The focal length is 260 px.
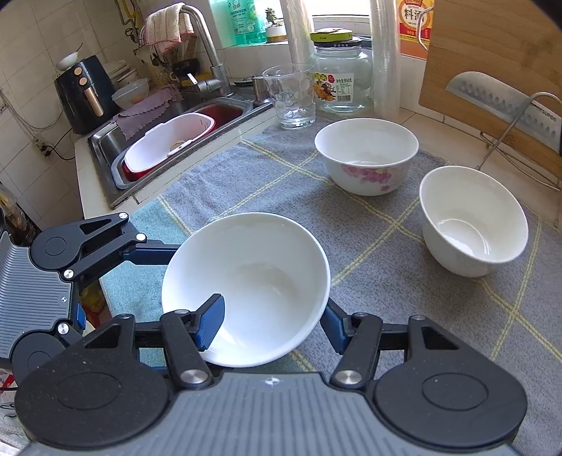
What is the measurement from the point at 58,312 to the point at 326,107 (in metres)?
0.463

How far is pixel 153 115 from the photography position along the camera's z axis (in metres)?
0.830

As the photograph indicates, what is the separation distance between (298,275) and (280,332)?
38mm

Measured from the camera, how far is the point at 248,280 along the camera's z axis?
177 mm

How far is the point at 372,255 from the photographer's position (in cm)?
22.3

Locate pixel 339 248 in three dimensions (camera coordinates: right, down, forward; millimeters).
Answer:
(62, 8, 235)

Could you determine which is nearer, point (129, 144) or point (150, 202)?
point (150, 202)

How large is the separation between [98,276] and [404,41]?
0.518 m

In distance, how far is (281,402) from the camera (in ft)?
0.152

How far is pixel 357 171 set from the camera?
22.2 cm

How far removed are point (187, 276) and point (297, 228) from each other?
0.076 meters

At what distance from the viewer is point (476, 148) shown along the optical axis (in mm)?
294

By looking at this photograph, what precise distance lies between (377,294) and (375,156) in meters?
0.176

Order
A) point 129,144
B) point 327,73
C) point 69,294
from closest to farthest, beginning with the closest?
point 69,294, point 327,73, point 129,144

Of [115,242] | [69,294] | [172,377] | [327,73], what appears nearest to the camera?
[172,377]

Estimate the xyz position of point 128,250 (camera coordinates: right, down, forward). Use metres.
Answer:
(-0.102, 0.008, 0.165)

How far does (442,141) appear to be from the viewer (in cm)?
31.5

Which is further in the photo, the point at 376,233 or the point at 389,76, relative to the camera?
the point at 389,76

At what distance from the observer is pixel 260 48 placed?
1.812ft

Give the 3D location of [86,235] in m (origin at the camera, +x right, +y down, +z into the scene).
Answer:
(-0.132, -0.003, 0.152)

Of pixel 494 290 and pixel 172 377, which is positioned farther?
pixel 494 290

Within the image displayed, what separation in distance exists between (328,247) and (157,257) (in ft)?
0.487

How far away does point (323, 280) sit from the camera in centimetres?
13.7
